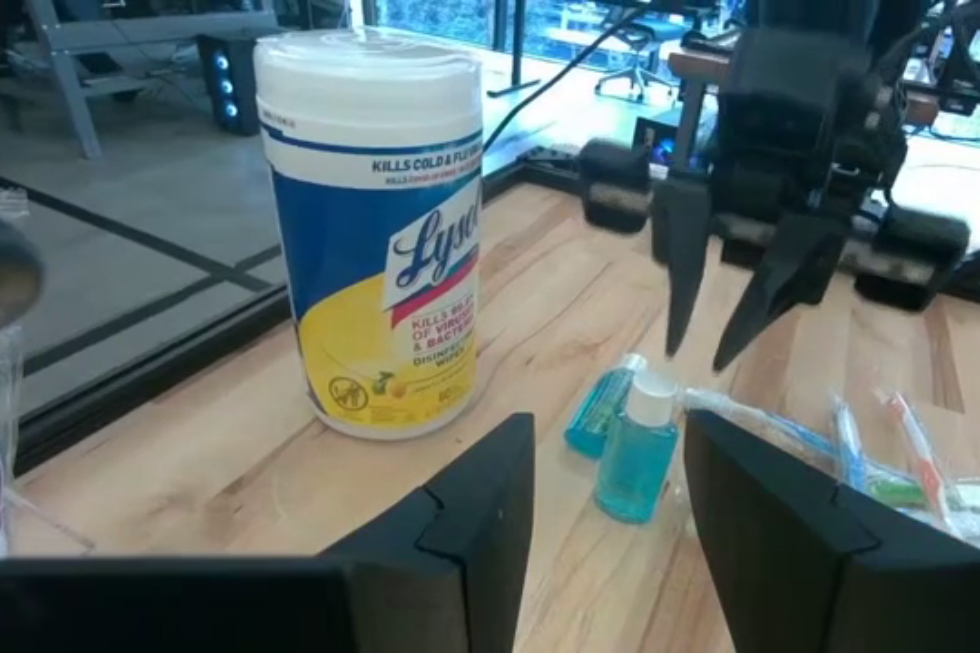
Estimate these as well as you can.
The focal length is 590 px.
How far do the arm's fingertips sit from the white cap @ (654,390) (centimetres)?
It's 17.8 cm.

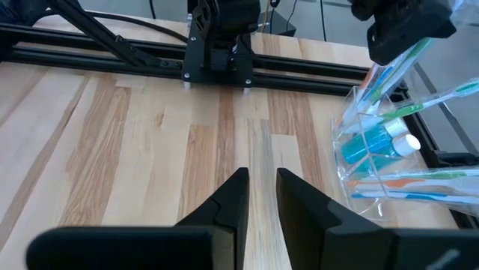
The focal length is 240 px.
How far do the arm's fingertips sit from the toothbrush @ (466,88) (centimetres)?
It's 32.5 cm.

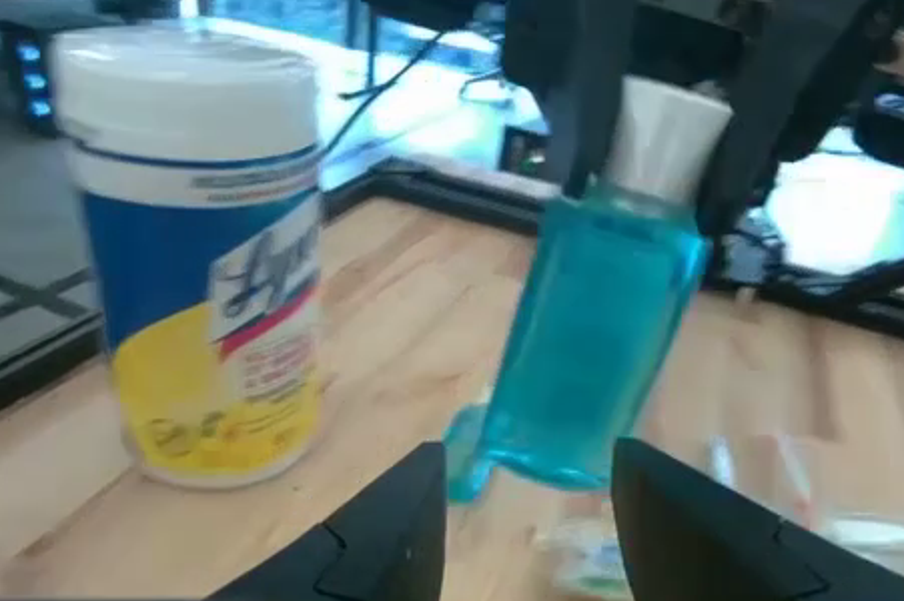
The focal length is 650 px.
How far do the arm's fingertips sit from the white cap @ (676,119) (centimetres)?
It's 6.8 cm.

